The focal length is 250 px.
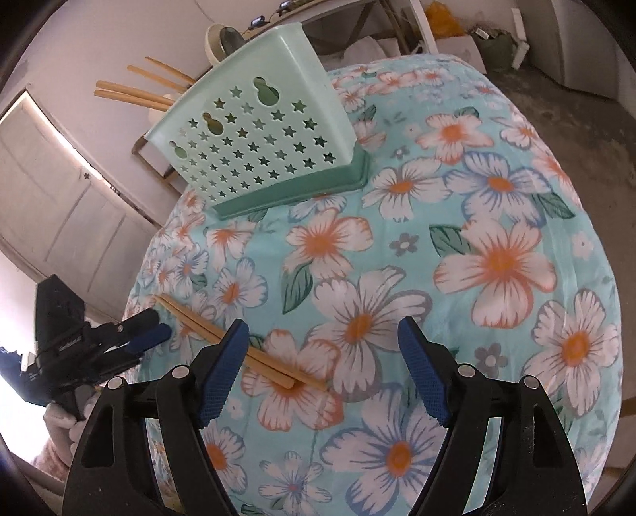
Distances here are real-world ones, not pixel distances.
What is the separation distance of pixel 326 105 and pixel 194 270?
0.199m

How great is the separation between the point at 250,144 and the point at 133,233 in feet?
5.994

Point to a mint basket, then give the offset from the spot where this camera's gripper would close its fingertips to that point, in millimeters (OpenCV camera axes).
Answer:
(258,134), offset (-52, -134, 37)

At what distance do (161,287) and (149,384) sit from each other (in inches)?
9.15

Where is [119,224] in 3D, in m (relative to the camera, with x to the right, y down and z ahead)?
(-1.484, -0.268, 1.278)

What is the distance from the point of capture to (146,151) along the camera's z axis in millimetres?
1141

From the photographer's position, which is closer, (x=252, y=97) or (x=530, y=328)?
(x=530, y=328)

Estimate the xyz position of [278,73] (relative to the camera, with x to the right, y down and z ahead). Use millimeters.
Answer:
(-30, -119, 120)

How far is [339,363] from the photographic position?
122 mm

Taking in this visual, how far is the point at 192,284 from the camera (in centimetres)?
21.9

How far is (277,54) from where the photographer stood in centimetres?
10.8

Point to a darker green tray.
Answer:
(294, 195)

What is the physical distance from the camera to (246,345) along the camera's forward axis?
109mm

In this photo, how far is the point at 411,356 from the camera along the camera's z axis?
0.092 m

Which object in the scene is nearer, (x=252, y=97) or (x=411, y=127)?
(x=252, y=97)

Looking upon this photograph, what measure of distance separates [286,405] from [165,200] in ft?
5.535

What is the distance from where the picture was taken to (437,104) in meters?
0.186

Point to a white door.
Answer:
(59, 190)

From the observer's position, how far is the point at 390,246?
14.5cm
